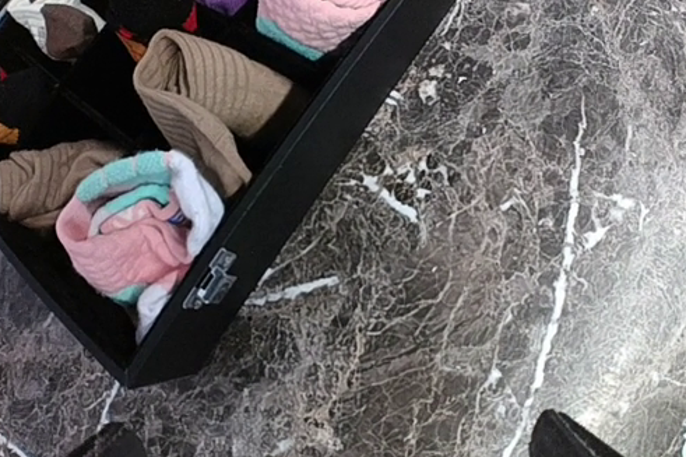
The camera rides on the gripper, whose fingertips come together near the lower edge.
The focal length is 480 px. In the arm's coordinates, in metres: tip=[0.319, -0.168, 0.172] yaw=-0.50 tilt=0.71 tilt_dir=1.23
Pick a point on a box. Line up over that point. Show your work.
Box: at (313, 160)
Going straight down, the gripper lands at: (378, 379)
Offset right in the picture: about -0.025 m
Offset up in the picture: about 0.108 m
Picture right, in the arm's axes = (cos(yaw), sin(yaw)) = (cos(-0.50), sin(-0.50)) = (0.878, -0.479)
Picture up, in the arm's axes = (-sin(yaw), cos(yaw)) = (0.479, 0.878)
Move = offset right * picture right + offset up * picture up = -0.025 * (0.878, -0.479) + 0.108 * (0.479, 0.878) = (0.030, 0.107) m
New position = tip + move = (0.319, -0.168) + (0.030, 0.107) = (0.349, -0.061) m
Distance to move = sqrt(0.030^2 + 0.107^2) = 0.111 m
Lined up before moving (within 0.02 m)? 0.111 >= 0.02, so no
